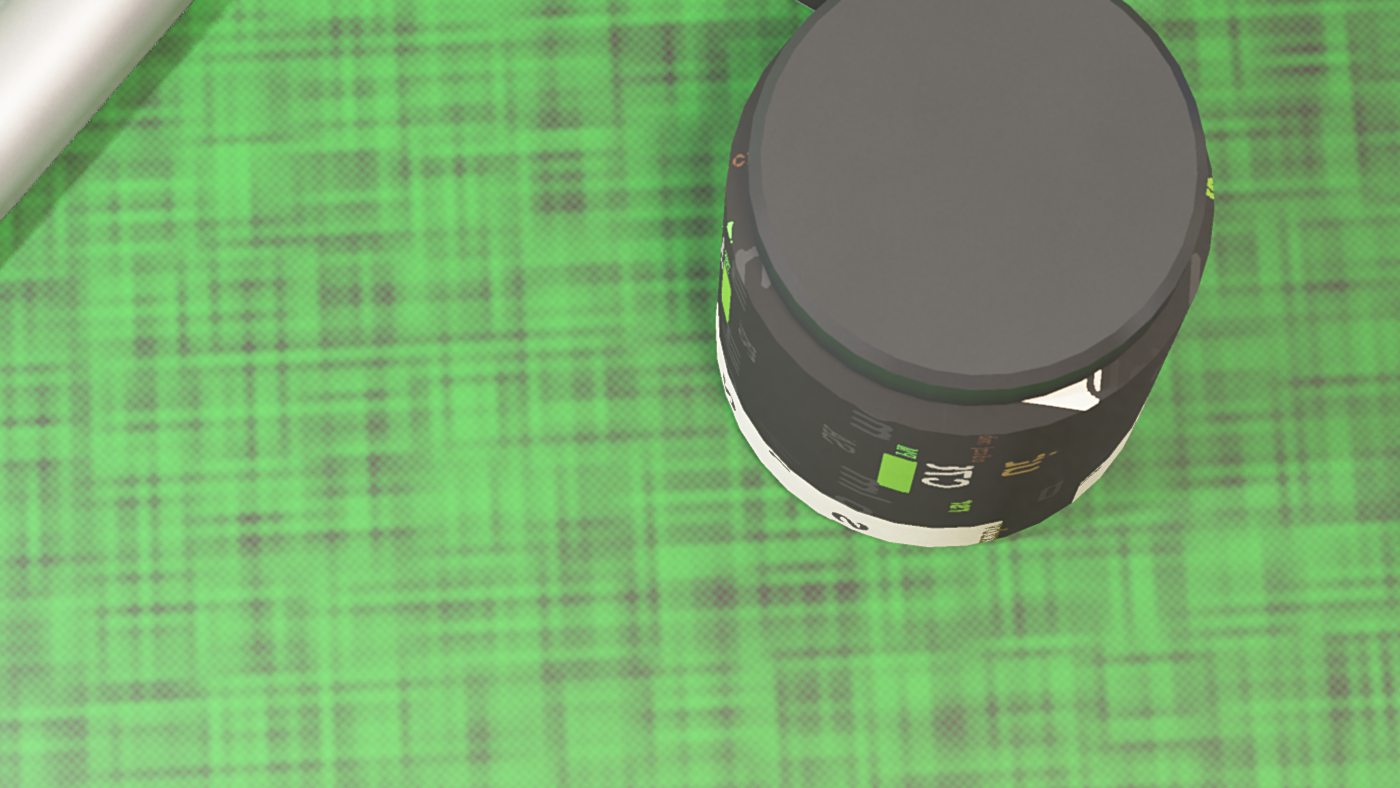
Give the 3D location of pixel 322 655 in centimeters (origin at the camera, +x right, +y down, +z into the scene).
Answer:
(-6.9, 4.8, 84.0)

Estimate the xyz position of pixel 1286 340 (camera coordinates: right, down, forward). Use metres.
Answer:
(0.109, -0.010, 0.857)

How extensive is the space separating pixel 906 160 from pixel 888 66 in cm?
1.6

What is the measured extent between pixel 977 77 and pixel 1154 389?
0.125 m

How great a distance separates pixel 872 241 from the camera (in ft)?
2.429

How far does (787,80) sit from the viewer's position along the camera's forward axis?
0.747m

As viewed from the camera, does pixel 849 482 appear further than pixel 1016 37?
Yes

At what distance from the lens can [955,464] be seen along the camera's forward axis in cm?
77.5

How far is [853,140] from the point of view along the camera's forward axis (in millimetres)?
744

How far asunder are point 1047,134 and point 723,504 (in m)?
0.131

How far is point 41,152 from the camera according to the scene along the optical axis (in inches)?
33.20

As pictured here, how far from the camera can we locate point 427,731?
2.747 feet

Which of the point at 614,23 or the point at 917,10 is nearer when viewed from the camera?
the point at 917,10

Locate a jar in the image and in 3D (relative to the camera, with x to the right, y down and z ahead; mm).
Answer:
(957, 257), at (41, -22, 740)

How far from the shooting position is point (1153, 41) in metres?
0.749

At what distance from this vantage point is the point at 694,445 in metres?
0.851
